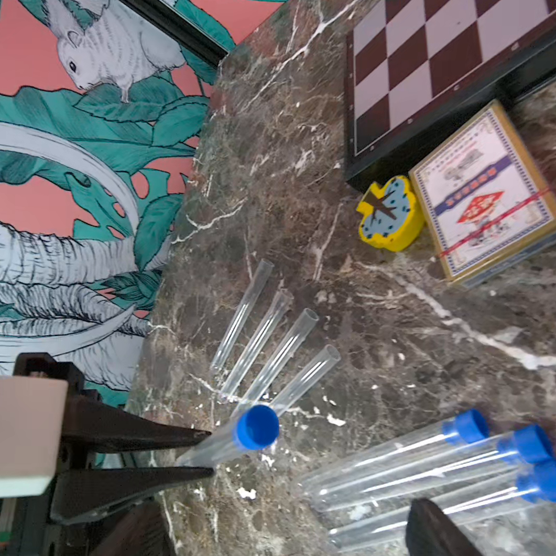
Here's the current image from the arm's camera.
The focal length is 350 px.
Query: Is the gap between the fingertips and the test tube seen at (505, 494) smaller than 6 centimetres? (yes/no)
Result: No.
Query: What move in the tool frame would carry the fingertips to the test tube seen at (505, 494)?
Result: 11.2 centimetres right / 6.5 centimetres down / 5.9 centimetres forward.
